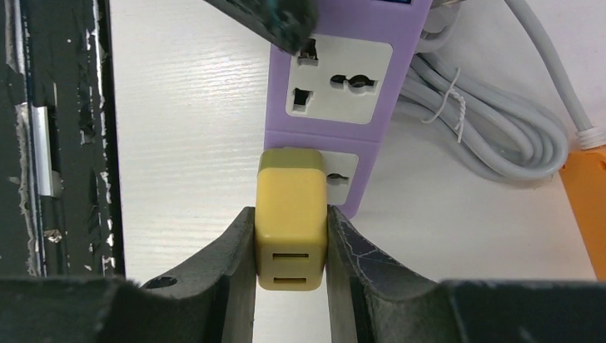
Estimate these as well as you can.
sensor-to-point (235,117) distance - 26.1cm
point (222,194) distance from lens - 26.3cm
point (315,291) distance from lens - 25.9cm
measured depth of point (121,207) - 27.1cm
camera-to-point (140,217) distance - 27.0cm
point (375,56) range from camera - 11.8cm
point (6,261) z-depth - 27.7cm
